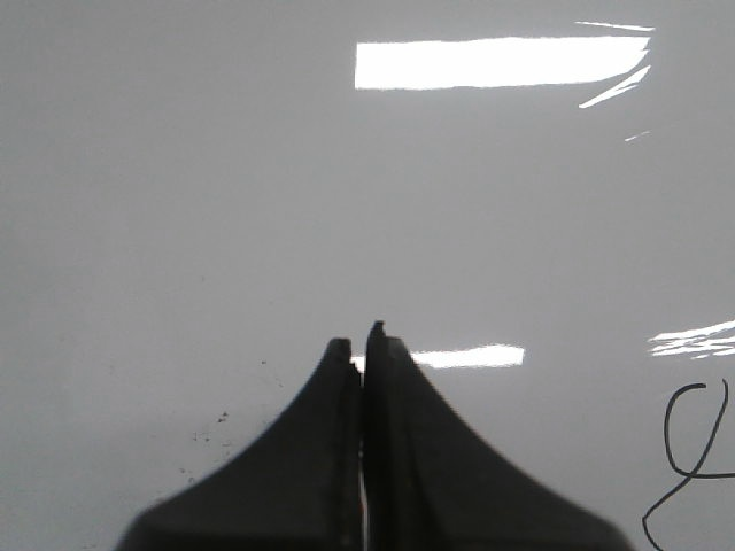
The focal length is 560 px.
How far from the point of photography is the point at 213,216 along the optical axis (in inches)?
15.40

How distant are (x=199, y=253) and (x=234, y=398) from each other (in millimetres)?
100

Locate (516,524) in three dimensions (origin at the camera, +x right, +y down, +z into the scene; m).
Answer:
(0.015, 0.028, 0.058)

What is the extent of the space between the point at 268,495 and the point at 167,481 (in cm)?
32.9

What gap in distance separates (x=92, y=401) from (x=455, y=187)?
28.1 cm

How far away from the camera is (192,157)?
1.298 ft

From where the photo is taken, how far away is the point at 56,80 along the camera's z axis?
0.393 m

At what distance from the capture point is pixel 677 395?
0.394 meters

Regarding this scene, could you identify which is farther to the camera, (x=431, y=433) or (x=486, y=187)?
(x=486, y=187)

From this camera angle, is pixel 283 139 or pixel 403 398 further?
pixel 283 139

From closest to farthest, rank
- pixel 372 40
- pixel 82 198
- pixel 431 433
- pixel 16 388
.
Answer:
pixel 431 433
pixel 16 388
pixel 82 198
pixel 372 40

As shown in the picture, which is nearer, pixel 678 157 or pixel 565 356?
pixel 565 356

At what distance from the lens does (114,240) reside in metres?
0.382

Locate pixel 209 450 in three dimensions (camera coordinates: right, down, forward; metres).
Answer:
(-0.100, 0.126, 0.356)

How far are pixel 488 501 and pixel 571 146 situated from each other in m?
0.403

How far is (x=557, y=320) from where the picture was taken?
0.398 metres

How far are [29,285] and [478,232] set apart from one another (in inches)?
12.00

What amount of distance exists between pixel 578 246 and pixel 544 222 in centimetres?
2.9

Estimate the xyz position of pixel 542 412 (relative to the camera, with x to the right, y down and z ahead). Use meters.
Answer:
(0.117, 0.110, 0.382)

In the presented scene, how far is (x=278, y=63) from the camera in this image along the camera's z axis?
1.364ft

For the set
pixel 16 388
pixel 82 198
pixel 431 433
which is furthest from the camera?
pixel 82 198

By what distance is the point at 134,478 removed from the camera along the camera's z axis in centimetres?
34.8

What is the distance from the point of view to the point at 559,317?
0.399 meters
